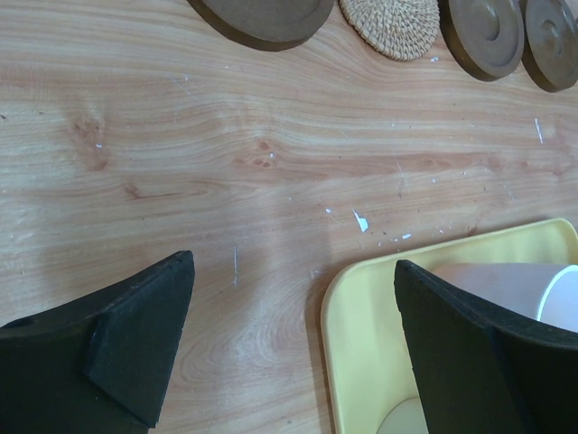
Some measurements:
(1) how far to the ringed dark coaster at (x=551, y=56) from the fingertips
In cm, please. Roughly is fine. Say it as you would aloud.
Solution: thirty-nine centimetres
(2) What lateral offset do the fingertips have to make up to be aligned with the round woven tan rattan coaster at (x=400, y=27), in cm? Roughly is fine. Say it as you would aloud.
Solution: eight centimetres right
(3) Tell me how far into the scene the matte brown ringed coaster at (x=482, y=31) sits, measured from the camera. In cm, please. Roughly is fine. Say it as you would aloud.
Solution: thirty-one centimetres
(4) How far away along the pointing direction is the round woven tan rattan coaster at (x=400, y=27) from the gripper fingertips, in cm? Roughly is fine. Say it as you would aloud.
Solution: twenty centimetres
(5) quick check: the matte brown ringed coaster at (x=482, y=31) left or right of the tool tip
Solution: right
